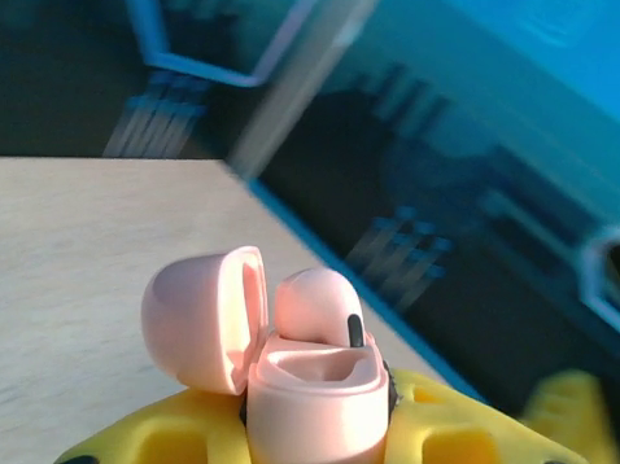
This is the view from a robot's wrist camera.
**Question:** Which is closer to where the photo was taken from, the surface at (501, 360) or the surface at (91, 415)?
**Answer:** The surface at (91, 415)

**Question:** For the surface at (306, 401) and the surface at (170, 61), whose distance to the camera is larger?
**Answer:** The surface at (170, 61)

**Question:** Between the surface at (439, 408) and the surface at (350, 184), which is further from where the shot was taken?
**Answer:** The surface at (350, 184)

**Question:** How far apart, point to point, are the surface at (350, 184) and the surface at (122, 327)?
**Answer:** 47.1 cm

